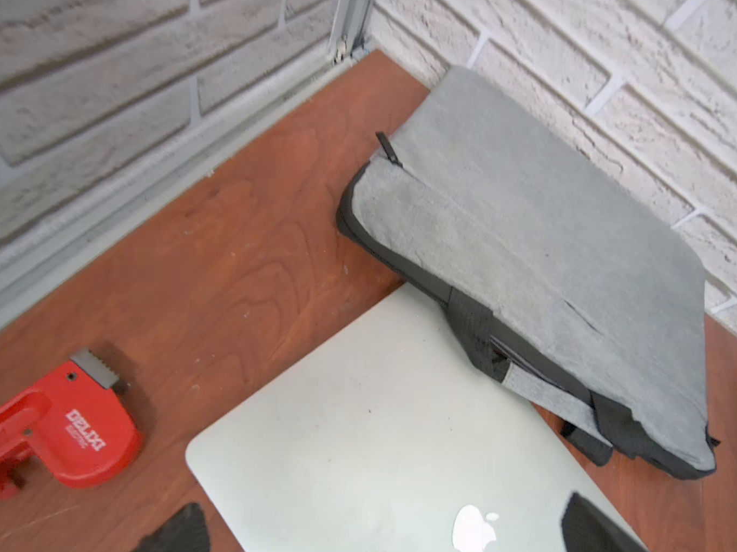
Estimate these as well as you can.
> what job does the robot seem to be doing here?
maybe handling a laptop and its case
> How close are the fingertips to the spot located at (6,437), distance-wise? In centimetres, please. Number only.
20.6
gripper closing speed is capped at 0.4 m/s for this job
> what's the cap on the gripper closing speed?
0.4 m/s
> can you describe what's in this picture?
a closed silver laptop lies on a wooden surface next to a fabric case with dark trim and a hand tool, with brick-patterned walls behind.
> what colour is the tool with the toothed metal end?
it's mostly red.
